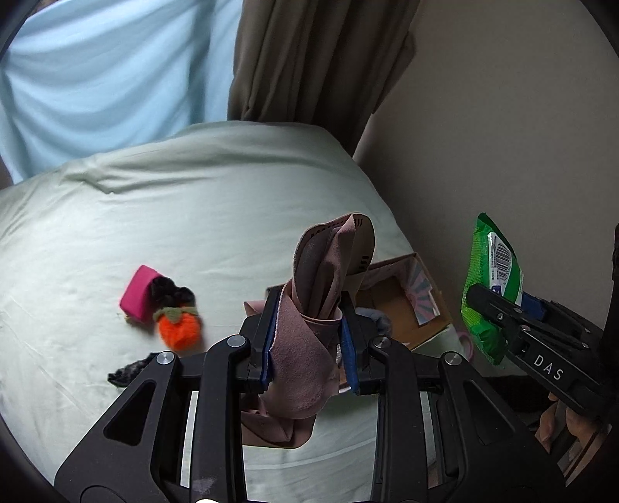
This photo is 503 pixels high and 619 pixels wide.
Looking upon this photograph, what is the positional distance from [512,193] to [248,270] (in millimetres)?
674

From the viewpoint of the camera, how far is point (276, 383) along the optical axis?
84 millimetres

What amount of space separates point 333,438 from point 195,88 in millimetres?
1117

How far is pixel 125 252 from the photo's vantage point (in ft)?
1.31

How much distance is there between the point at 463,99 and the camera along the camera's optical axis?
500 millimetres

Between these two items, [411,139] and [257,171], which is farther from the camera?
[411,139]

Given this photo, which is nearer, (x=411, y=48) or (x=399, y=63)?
(x=411, y=48)

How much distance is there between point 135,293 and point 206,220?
23.1cm

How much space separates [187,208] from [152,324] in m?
0.28

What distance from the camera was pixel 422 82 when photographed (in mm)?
605

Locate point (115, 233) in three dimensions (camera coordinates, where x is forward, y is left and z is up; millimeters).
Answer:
(411, 446, 12)

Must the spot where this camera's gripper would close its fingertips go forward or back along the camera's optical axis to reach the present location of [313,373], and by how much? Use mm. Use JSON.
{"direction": "back", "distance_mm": 41}

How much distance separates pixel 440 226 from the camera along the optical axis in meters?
0.69

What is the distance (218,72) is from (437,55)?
0.77 meters

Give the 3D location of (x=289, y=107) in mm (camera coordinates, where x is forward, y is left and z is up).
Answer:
(772, 75, 477)

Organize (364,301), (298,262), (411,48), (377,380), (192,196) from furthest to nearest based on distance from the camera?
(411,48) → (192,196) → (364,301) → (298,262) → (377,380)

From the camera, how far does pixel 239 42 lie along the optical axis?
49.7cm

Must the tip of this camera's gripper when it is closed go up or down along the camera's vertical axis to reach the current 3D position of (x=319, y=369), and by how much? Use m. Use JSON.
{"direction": "down", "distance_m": 0.021}

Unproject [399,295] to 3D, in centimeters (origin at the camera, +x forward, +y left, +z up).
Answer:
(50.3, -20.2, -12.7)

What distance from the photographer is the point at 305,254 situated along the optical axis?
10.3 cm

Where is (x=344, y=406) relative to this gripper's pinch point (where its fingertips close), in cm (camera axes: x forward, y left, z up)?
(22.1, -6.3, -26.9)

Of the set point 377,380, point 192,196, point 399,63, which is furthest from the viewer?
point 399,63

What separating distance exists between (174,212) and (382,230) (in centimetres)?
51.9

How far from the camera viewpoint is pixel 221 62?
0.66 meters

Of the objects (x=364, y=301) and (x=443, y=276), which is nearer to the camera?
(x=364, y=301)

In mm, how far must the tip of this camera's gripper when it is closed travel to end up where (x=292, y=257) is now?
377

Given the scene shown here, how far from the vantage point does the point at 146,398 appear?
0.05 meters
